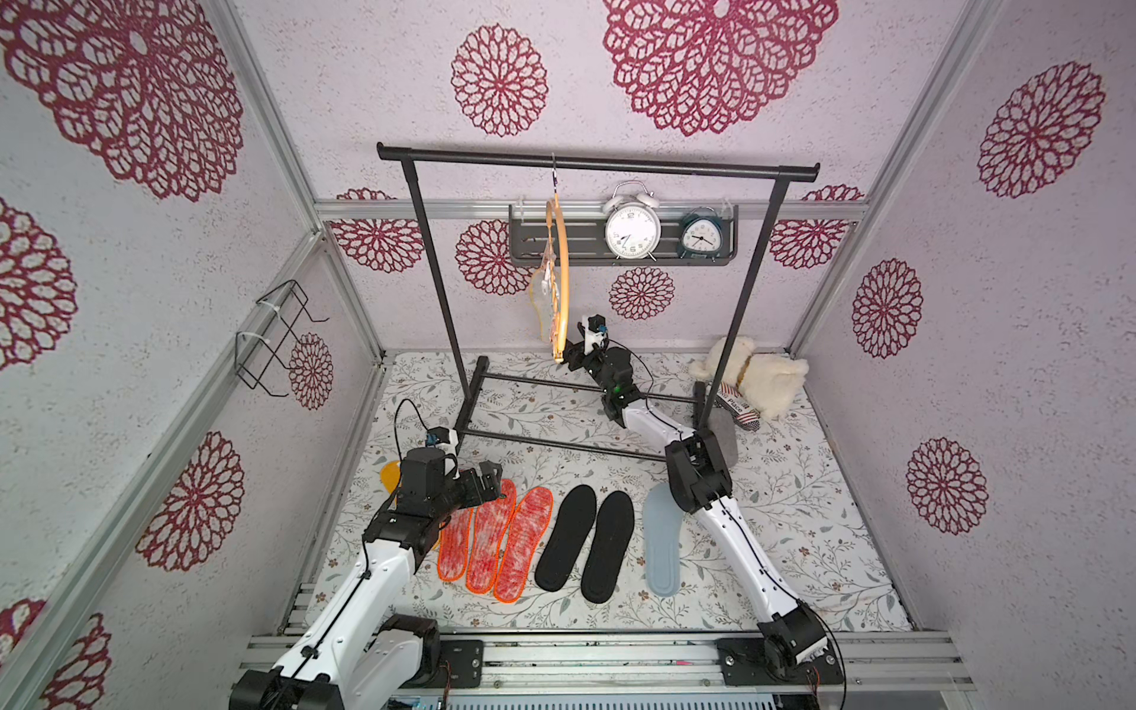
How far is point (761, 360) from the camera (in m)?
1.082
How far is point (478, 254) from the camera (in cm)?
105.0
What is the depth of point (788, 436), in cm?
106.2
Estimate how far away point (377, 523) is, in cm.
59.8
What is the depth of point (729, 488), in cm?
77.4
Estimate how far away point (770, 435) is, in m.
1.062
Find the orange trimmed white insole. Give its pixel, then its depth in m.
(527, 524), 0.914 m
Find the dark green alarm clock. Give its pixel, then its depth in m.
(702, 233), 0.917 m
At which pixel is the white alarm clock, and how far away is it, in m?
(632, 231), 0.888 m
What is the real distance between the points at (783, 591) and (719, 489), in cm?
17.7
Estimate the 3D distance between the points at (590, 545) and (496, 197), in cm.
75.2
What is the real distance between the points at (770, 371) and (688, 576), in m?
0.527
